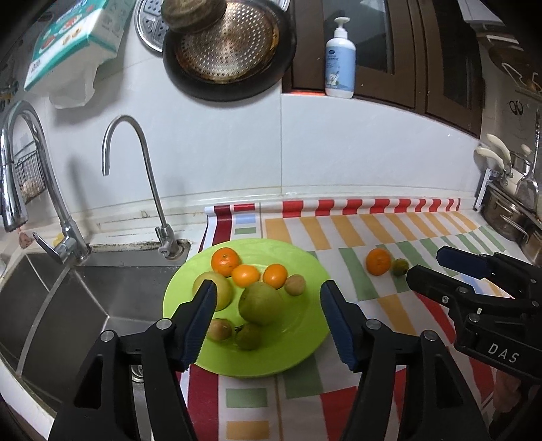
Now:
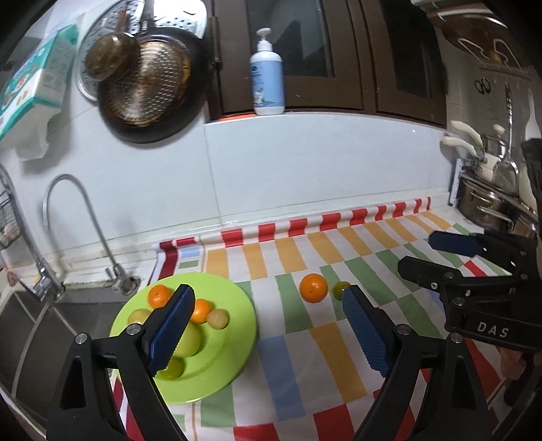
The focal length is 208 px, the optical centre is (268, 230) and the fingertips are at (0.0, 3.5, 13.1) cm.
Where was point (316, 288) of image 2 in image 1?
[382, 262]
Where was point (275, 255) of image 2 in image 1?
[333, 229]
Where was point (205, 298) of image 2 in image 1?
[280, 263]
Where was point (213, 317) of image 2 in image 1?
[294, 282]
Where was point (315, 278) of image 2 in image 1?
[381, 253]
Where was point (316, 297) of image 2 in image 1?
[381, 270]
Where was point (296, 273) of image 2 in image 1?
[356, 248]
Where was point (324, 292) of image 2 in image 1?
[388, 267]
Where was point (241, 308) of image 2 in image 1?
[314, 277]
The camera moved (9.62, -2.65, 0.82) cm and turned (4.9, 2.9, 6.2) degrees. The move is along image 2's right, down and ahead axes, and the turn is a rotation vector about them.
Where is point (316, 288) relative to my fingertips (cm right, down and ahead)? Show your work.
In image 1: (382, 262)
Lens distortion: too large to triangulate
Depth by eye ≈ 26.8 cm
Right of the camera ≈ 6.4 cm
Down from the camera ≈ 7.8 cm
From the fingertips = (right, down, depth) − fingertips = (6.4, 7.8, 26.8) − (0.0, 3.5, 13.1) = (6.4, 4.3, 13.7) cm
Would closing now pinch that exact spot? no
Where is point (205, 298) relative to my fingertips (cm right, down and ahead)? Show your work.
In image 1: (280, 263)
Lens distortion: small
Without the rotation = (280, 263) rotated by (-4.9, -2.9, -6.2) degrees = (274, 280)
Disparity in x = 274 − 205 = 69 px
Pixels from centre = 274 − 268 = 6 px
Depth = (focal length × move right − pixels from centre × move ahead) ÷ disparity = (208 × 9.62 − 6 × 0.82) ÷ 69 = (2000.96 − 4.92) ÷ 69 = 1996.04 ÷ 69 = 28.9 cm
Right of the camera ≈ -9.4 cm
Down from the camera ≈ 10.1 cm
From the fingertips = (right, down, depth) − fingertips = (-9.4, 10.1, 28.9) − (0.0, 3.5, 13.1) = (-9.4, 6.6, 15.8) cm
Would closing now pinch that exact spot? no
